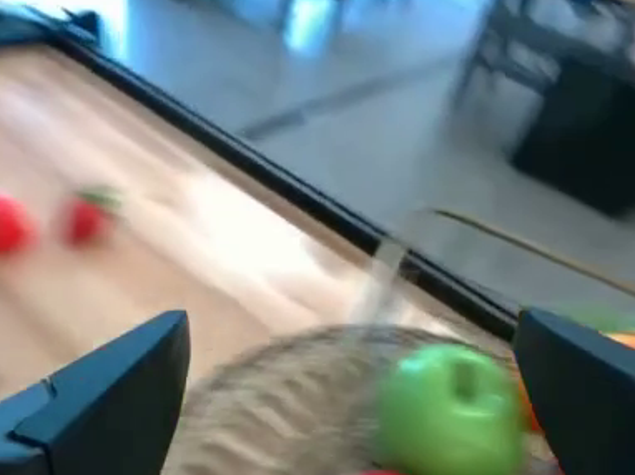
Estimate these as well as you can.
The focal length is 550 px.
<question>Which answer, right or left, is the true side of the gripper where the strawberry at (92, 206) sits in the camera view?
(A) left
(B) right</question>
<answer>A</answer>
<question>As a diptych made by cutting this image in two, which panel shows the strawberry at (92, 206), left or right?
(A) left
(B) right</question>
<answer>A</answer>
